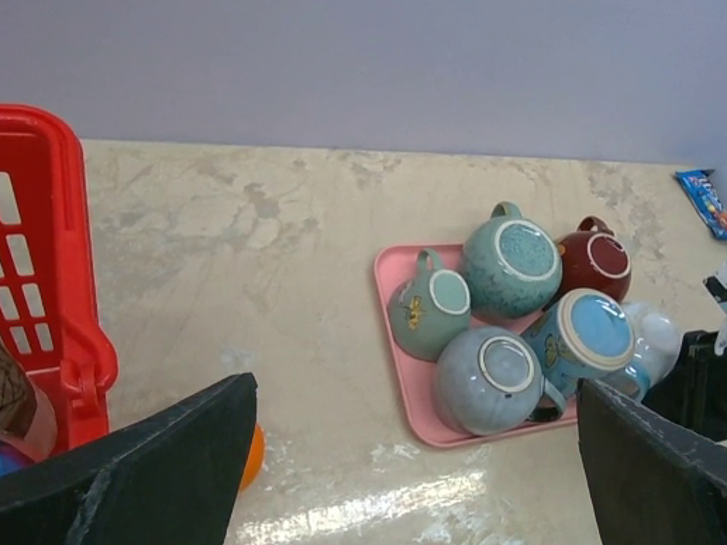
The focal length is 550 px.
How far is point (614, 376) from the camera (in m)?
0.512
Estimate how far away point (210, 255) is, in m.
0.523
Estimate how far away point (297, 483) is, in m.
0.456
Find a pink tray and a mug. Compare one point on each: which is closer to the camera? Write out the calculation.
Pink tray: at (396, 264), depth: about 59.3 cm
Mug: at (427, 307), depth: about 51.8 cm
Depths: 51.8 < 59.3
Answer: mug
